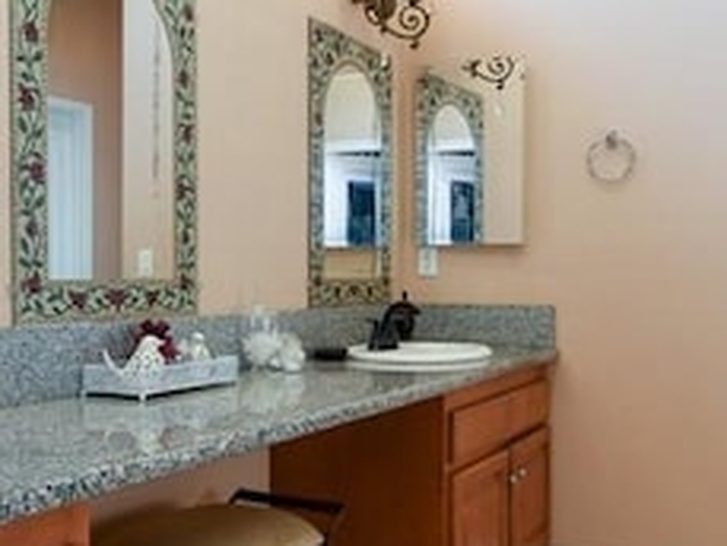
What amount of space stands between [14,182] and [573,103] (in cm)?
217

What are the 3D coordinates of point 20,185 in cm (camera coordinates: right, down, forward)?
(-71, -18, 188)

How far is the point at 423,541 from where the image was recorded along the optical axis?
2538 millimetres

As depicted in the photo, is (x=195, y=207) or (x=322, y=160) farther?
(x=322, y=160)

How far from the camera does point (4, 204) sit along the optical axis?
1.84 metres

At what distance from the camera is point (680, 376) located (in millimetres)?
3258

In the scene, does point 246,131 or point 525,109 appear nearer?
point 246,131

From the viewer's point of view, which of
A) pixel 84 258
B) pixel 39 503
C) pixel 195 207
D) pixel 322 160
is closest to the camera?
pixel 39 503

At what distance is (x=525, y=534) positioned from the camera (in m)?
3.12

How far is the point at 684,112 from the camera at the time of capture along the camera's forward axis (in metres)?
3.24

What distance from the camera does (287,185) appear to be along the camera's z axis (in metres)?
2.87

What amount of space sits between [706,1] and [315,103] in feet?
4.47

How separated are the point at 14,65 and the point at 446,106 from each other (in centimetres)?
201

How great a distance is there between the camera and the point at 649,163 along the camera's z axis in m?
3.29

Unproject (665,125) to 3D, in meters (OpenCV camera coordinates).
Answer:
(1.02, -0.51, 3.27)

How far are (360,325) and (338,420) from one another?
1438 mm

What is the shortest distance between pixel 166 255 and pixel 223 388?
15.2 inches

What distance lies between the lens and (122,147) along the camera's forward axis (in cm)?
218

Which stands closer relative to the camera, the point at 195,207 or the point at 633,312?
the point at 195,207

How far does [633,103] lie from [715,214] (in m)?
0.48

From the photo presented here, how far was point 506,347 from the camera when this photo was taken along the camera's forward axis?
3.43 metres

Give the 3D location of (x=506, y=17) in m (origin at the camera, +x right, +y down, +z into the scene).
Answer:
(0.52, -0.95, 3.51)

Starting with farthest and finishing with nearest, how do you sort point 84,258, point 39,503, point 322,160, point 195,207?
point 322,160
point 195,207
point 84,258
point 39,503
